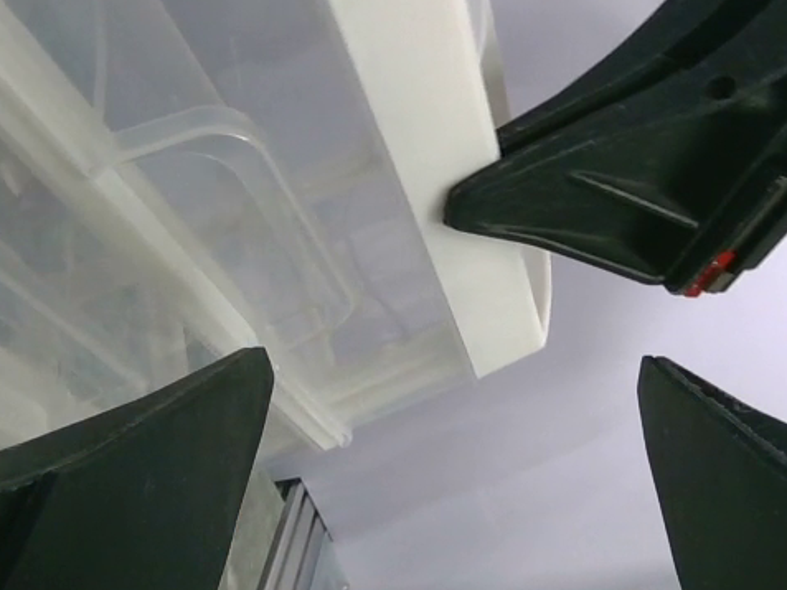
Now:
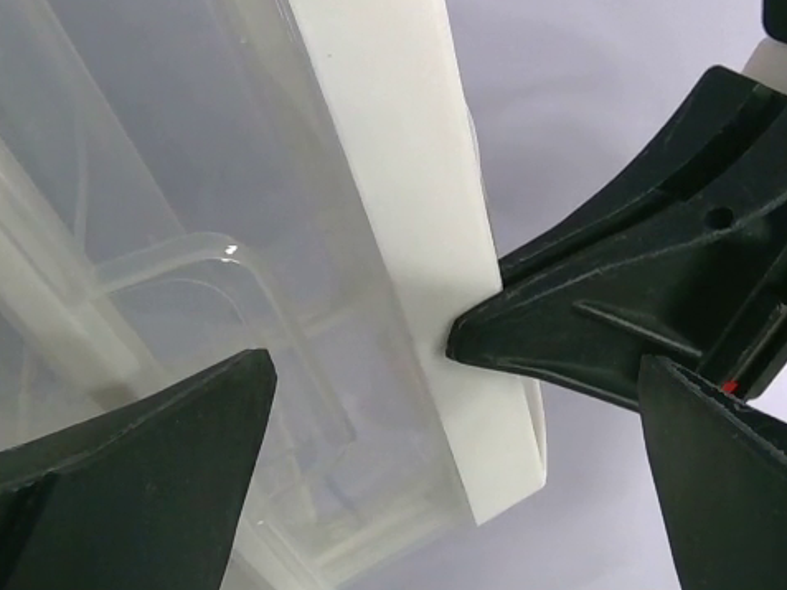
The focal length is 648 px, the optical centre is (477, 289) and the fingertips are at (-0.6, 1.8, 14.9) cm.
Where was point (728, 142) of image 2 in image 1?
[742, 3]
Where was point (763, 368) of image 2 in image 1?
[759, 239]
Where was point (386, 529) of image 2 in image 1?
[395, 376]
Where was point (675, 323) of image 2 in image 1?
[673, 194]
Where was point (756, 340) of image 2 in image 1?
[753, 212]
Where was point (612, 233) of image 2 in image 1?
[612, 102]
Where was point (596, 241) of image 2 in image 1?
[595, 110]
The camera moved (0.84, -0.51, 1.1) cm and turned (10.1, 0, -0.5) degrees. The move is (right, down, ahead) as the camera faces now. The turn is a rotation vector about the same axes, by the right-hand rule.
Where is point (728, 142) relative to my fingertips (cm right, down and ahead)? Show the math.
In image 1: (742, 3)
Lens distortion: small
Corrected for the turn = (742, 3) rotated by (-10.1, 0, 0.5) degrees = (728, 133)
Disparity in y = 133 − 142 = -9 px, too small to triangulate
Depth ≈ 19.1 cm
Right of the camera = (x − centre x) × depth ÷ focal length = (728 − 477) × 19.1 ÷ 648 = 7.4 cm
Down from the camera = (y − centre y) × depth ÷ focal length = (142 − 289) × 19.1 ÷ 648 = -4.3 cm
From the fingertips = (right, down, depth) − fingertips = (7.4, -4.3, 19.1) − (-0.6, 1.8, 14.9) = (8.0, -6.1, 4.2) cm
If I closed now, would that point be between the fingertips? no
